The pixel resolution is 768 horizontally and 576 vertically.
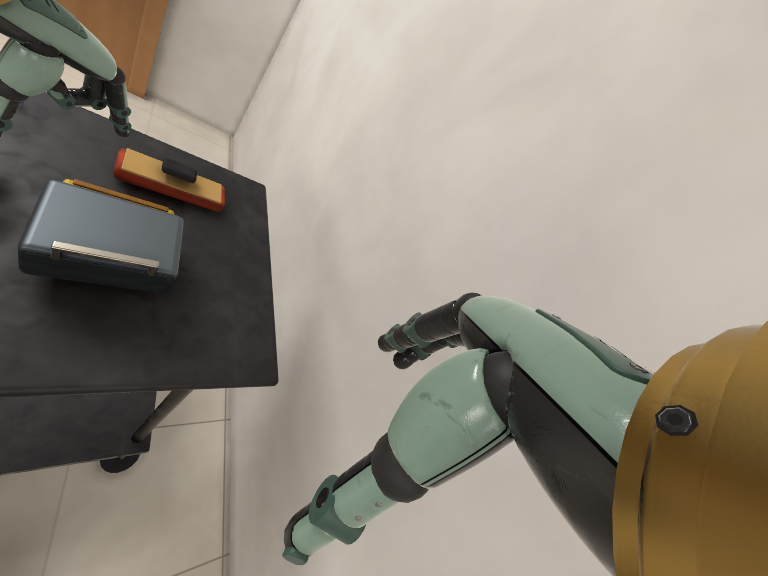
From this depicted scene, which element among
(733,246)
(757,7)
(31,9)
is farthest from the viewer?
(757,7)

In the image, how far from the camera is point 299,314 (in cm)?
101.5

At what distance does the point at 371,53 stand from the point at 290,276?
811 mm

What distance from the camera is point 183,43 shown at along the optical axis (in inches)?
66.66

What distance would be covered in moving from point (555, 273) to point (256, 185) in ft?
2.113

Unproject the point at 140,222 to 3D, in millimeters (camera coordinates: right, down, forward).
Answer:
(-323, -87, 395)

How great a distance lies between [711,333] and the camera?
33.8 cm

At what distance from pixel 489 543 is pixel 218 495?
1.094 metres

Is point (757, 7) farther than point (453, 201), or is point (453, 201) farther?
point (453, 201)

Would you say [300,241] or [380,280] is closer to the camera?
[380,280]

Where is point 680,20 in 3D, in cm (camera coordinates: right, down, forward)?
(40.9, -36.9, 41.1)

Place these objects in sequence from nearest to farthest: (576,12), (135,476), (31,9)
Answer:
(31,9) → (576,12) → (135,476)

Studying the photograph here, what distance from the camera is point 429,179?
0.696 meters

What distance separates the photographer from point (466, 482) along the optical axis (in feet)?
1.654

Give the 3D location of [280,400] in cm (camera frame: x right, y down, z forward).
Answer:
(-34.7, 37.8, 100.0)

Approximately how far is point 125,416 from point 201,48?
78.62 inches

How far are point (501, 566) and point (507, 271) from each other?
45.2 centimetres

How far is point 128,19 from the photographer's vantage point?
1.513 meters

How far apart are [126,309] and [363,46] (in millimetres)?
1119

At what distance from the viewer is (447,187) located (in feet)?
2.143

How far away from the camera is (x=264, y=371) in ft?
1.585

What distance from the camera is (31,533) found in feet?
2.666

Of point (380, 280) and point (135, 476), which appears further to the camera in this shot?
point (135, 476)
